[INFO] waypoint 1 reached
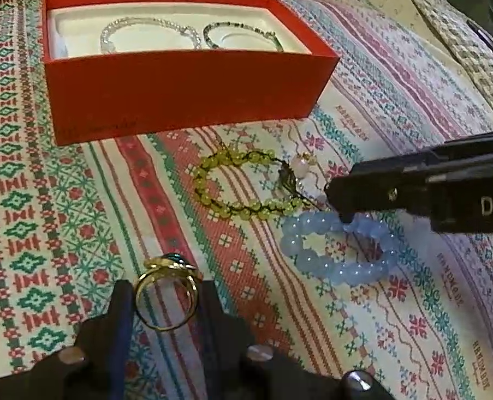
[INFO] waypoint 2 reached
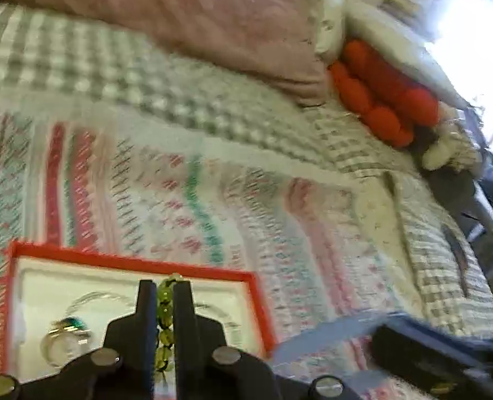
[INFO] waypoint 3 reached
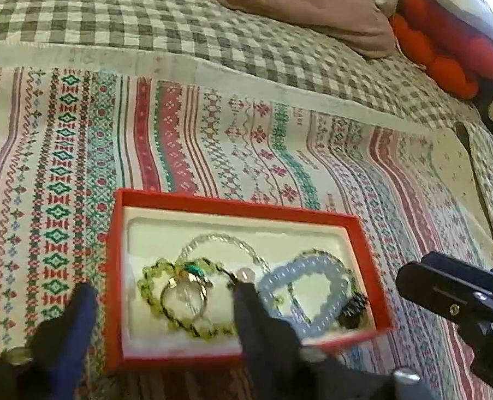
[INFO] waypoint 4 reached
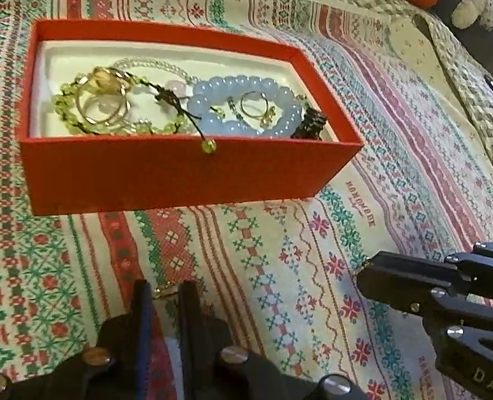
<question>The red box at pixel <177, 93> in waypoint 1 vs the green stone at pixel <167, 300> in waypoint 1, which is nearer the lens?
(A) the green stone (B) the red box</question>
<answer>A</answer>
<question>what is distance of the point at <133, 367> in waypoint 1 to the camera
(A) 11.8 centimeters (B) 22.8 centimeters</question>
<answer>A</answer>
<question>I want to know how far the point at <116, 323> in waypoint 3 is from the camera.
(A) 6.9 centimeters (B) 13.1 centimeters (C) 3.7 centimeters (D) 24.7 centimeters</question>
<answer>B</answer>
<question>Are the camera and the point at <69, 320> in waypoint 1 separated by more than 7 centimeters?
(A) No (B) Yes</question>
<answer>B</answer>
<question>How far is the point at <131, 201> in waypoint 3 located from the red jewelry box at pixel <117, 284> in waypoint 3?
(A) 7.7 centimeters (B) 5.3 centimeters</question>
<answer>B</answer>
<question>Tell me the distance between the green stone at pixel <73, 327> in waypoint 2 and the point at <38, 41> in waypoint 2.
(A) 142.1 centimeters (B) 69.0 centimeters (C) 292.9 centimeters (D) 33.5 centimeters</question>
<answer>D</answer>
